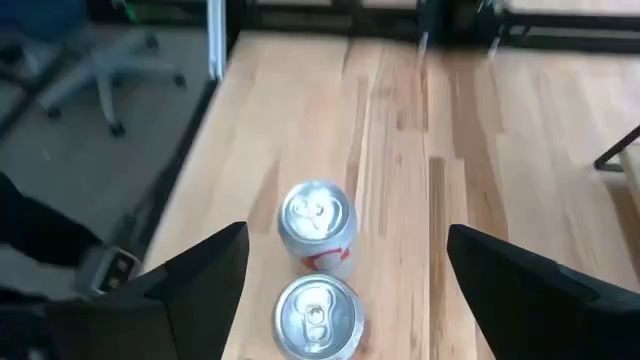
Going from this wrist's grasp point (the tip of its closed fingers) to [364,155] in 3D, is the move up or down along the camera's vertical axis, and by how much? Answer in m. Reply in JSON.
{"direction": "up", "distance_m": 0.051}

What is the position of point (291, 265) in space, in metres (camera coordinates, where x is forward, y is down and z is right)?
(0.357, 0.094, -0.038)

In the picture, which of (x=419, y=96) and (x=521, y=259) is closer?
(x=521, y=259)

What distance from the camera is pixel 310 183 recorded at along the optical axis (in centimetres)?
26.8

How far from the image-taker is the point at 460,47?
20.56 inches

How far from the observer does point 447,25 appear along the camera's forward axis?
0.506 meters

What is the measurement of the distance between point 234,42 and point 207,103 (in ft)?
0.463

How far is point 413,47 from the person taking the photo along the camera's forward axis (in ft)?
1.731

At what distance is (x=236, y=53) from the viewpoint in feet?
1.770

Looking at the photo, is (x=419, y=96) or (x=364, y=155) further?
(x=419, y=96)

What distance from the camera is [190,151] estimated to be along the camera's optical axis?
0.440 meters

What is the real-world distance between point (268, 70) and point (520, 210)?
1.332 feet

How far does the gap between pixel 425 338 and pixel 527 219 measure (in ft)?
0.601

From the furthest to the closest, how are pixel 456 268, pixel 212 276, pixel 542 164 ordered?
pixel 542 164 → pixel 456 268 → pixel 212 276

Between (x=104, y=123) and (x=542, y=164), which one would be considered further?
(x=104, y=123)

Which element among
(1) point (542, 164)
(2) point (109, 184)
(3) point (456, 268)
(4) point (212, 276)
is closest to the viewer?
(4) point (212, 276)

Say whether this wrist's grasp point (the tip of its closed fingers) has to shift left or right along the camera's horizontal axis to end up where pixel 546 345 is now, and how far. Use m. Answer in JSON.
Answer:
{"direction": "right", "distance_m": 0.035}

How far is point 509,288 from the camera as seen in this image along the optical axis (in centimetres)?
7.7

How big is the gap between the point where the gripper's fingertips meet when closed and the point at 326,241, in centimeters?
14.1

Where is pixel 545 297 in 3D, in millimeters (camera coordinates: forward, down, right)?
(67, 24, 45)

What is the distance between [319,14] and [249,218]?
382 mm

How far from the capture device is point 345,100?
1.559 ft

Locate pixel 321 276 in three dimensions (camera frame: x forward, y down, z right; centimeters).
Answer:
(23.2, 6.9, -0.3)

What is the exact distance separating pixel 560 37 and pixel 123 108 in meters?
1.525

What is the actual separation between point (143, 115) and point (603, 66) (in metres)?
1.482

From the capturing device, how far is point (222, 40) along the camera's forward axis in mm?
505

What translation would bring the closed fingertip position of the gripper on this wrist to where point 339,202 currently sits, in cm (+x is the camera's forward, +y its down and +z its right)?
(15.0, -0.1, 0.0)
